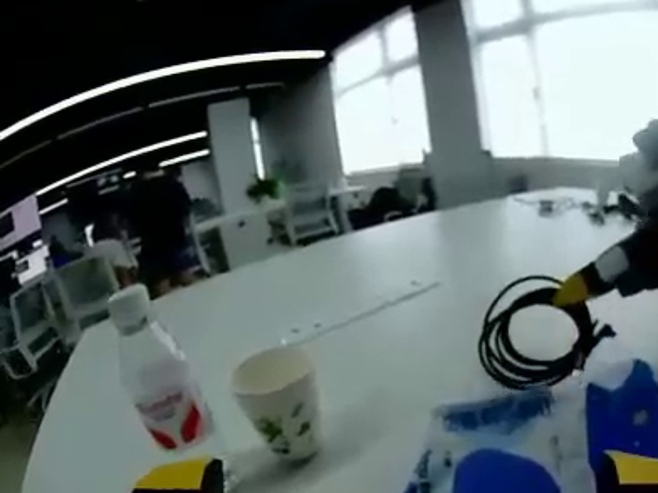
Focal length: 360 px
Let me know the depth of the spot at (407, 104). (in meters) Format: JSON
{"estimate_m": 3.471}

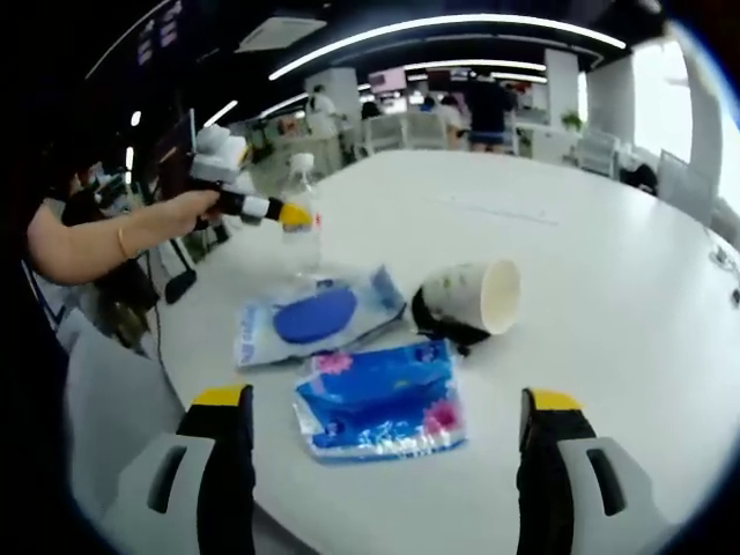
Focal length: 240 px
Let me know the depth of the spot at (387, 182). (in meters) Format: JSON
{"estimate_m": 0.669}

